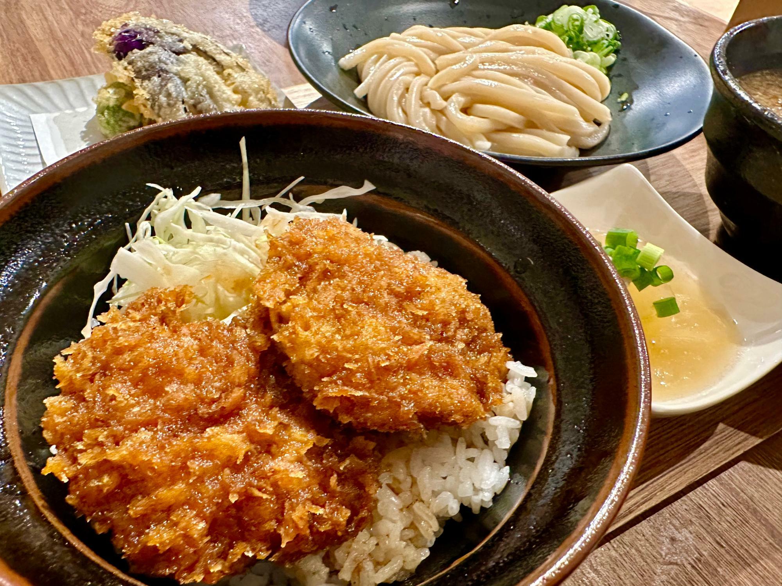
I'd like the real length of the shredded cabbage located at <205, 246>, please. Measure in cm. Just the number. 9.0
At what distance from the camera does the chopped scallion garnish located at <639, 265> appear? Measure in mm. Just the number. 248
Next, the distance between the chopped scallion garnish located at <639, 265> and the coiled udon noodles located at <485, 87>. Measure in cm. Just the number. 11.6
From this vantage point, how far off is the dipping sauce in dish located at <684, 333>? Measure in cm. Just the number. 24.0
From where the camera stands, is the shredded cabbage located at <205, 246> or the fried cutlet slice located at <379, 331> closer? fried cutlet slice
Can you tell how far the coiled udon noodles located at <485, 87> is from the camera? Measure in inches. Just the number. 12.5
